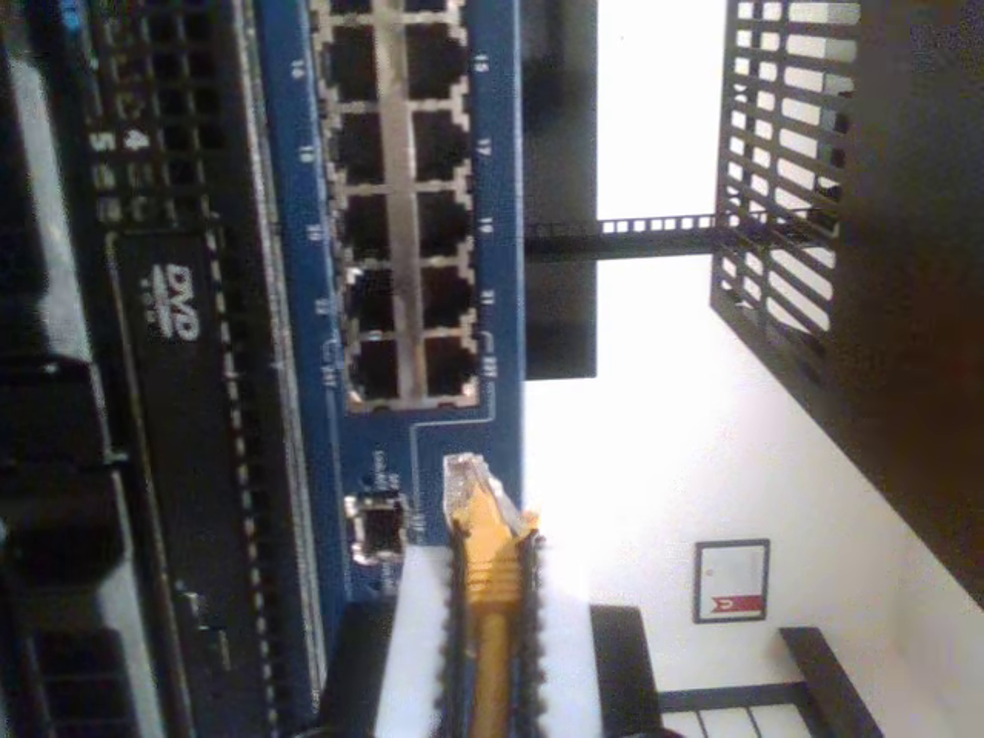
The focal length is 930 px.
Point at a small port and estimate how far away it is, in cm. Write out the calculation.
Location: (377, 518)
Opposite edges: (351, 531), (405, 527)
Span in the image = √((405 - 351)² + (531 - 527)²) = 54 px
True span ≈ 1.1 cm
Distance from the camera = focal length × true span / span in the image = 930 × 1.1 / 54 = 18.9 cm
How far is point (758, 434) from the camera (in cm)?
303.6
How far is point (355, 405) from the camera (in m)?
0.183
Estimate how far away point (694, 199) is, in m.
2.898
